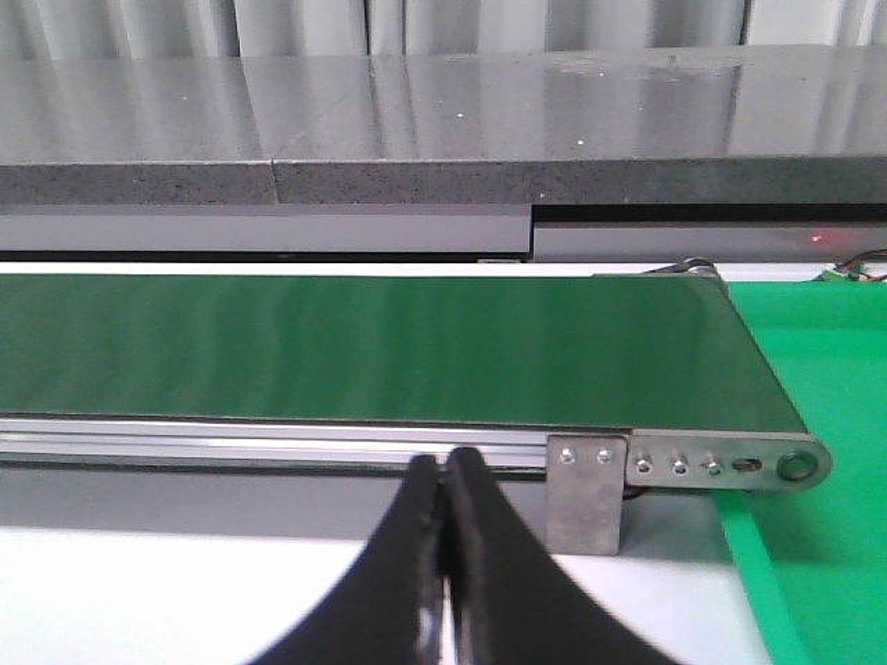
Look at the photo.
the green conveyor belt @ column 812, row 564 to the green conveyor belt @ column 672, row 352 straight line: 4in
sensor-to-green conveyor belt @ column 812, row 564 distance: 12in
